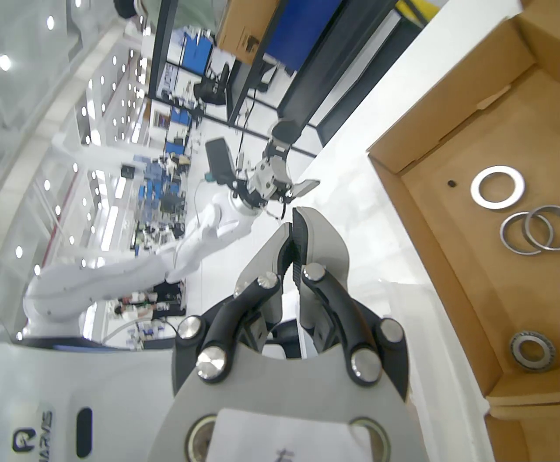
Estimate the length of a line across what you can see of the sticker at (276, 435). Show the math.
Real size ≈ 3.6 cm
Edge pixels: (212, 435), (370, 435)
Apparent size = 370 − 212 = 158 px
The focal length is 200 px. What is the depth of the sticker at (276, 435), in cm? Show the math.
Distance from the camera = focal length × real size ÷ apparent size = 200 × 3.6 ÷ 158 = 4.6 cm
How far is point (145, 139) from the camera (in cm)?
422.1
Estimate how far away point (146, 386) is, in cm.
35.8
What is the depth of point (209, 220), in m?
0.423
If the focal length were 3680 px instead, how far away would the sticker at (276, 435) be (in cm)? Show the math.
Distance from the camera = focal length × real size ÷ apparent size = 3680 × 3.6 ÷ 158 = 83.8 cm
